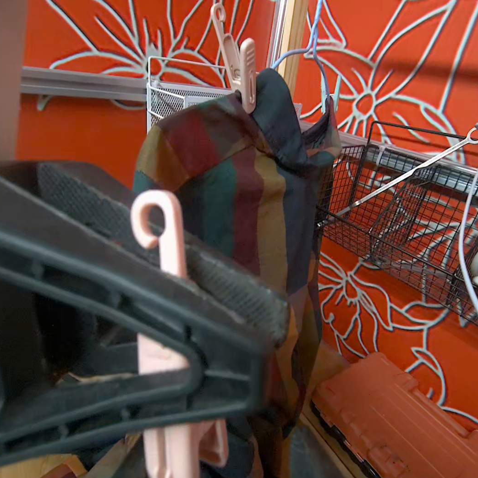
Query: Is it an upward or downward move in the gripper's image to point at the pale pink clothespin at 238,62?
Result: Up in the wrist-cam view.
Query: What's the camera depth reading for the pale pink clothespin at 238,62 (meters)? Round it.
Result: It's 0.25 m away.
